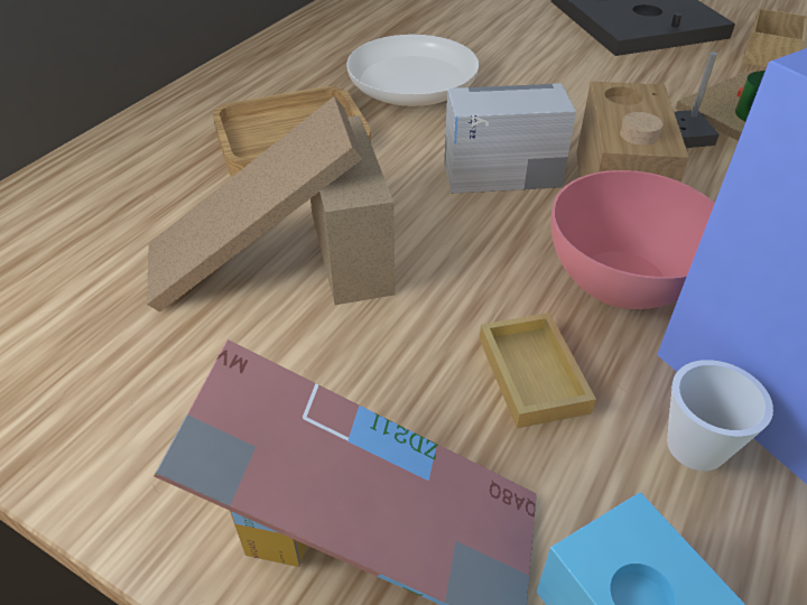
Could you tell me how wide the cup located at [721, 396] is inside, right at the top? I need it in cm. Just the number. 4.7
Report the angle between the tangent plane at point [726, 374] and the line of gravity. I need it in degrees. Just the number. 12
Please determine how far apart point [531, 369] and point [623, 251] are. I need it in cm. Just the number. 14.8
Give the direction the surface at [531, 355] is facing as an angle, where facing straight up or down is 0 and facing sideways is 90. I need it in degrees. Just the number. 0
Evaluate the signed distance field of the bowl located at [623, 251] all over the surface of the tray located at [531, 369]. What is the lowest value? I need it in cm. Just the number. 2.9
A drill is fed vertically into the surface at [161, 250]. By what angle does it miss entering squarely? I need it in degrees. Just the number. 34
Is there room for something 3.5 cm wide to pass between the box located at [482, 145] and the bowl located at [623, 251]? Yes
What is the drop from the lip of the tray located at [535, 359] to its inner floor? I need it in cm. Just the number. 1.0
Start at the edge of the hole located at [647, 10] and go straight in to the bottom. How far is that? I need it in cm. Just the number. 0.7
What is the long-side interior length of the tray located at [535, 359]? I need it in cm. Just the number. 6.9
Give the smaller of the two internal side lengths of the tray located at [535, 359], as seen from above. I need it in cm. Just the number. 4.1
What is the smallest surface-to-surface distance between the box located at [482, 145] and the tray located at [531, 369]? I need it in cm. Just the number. 16.9
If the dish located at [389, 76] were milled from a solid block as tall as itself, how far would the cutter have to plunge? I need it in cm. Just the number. 2.0
